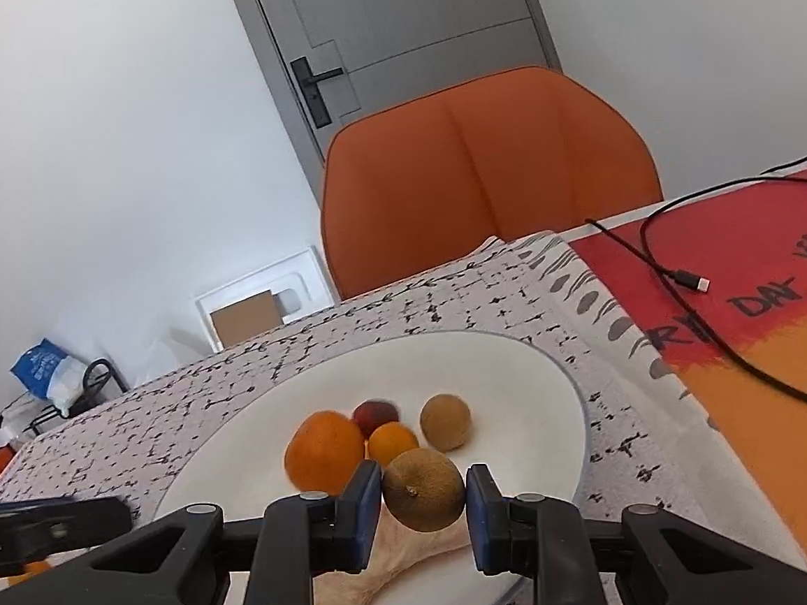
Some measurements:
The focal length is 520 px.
[request] Could you check if the red fruit @ column 374, row 413 is to the left or right of the white plate @ column 524, row 376 in this image?
A: right B: left
[reply] B
[request] To put the white plate @ column 524, row 376 at the brown kiwi-like fruit @ column 423, row 490, which way in the frame must it move? Choose up or down.
A: up B: down
[reply] B
[request] Is the brown round fruit @ column 445, row 422 more than 1.1 cm wide?
A: Yes B: No
[reply] A
[request] In camera depth, does carrying the white plate @ column 524, row 376 to the brown kiwi-like fruit @ column 423, row 490 take it farther from the lens or closer to the lens?
A: farther B: closer
[reply] B
[request] Destination is the brown round fruit @ column 445, row 422. Moving the brown kiwi-like fruit @ column 423, row 490 there: closer to the camera or farther from the camera?
A: farther B: closer
[reply] A
[request] What 3D move in camera directions (left/right, up/down, forward/back) takes the brown round fruit @ column 445, row 422 to the position of the red fruit @ column 374, row 413?
A: 3.4 cm to the left; 0.3 cm up; 1.3 cm forward B: 3.4 cm to the right; 0.3 cm up; 1.3 cm forward
[reply] A
